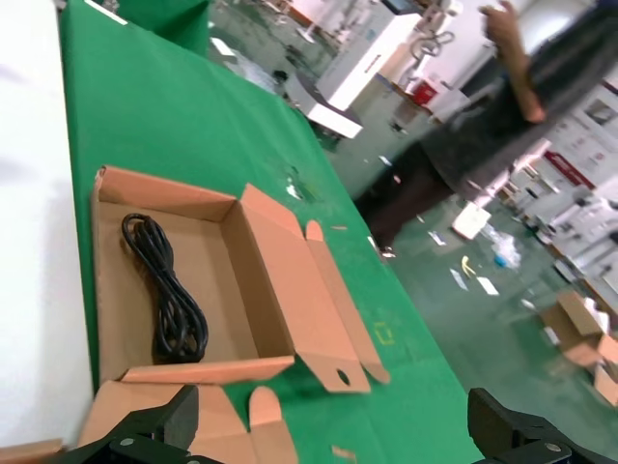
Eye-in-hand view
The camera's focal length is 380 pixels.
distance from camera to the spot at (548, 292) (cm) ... 467.4
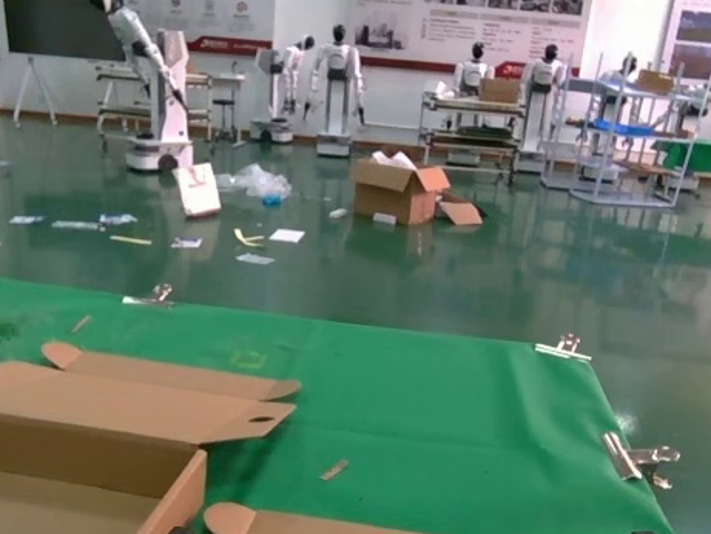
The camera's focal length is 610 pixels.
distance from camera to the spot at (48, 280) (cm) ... 306.2
